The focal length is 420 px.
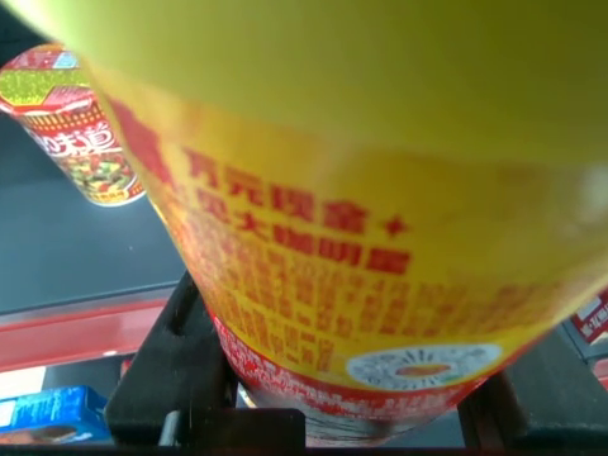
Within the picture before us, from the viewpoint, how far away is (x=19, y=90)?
10.41 inches

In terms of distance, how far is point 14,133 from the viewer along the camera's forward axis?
40.3cm

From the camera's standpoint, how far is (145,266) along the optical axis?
305 mm

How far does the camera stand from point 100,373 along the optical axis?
628 mm

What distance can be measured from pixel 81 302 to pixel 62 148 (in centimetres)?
10.7

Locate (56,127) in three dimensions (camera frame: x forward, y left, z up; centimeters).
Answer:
(26.4, 15.8, 6.4)

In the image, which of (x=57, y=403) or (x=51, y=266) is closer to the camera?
(x=51, y=266)

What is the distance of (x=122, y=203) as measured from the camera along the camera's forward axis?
1.118 ft

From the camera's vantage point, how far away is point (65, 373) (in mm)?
624

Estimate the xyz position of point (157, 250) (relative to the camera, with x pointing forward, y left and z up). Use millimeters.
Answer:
(314, 111, -17)

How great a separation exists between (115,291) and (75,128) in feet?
0.373

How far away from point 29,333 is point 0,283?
1.92 inches

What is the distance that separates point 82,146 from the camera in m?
0.282

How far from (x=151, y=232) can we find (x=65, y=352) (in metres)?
0.105

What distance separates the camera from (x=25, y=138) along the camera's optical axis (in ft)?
1.309

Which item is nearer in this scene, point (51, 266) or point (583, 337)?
point (51, 266)

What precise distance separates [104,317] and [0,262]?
0.102 metres

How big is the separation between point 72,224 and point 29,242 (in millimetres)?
33

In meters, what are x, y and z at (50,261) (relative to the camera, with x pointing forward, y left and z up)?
(0.311, 0.192, -0.025)

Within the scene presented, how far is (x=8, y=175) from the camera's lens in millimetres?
369

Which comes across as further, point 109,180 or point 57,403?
point 57,403
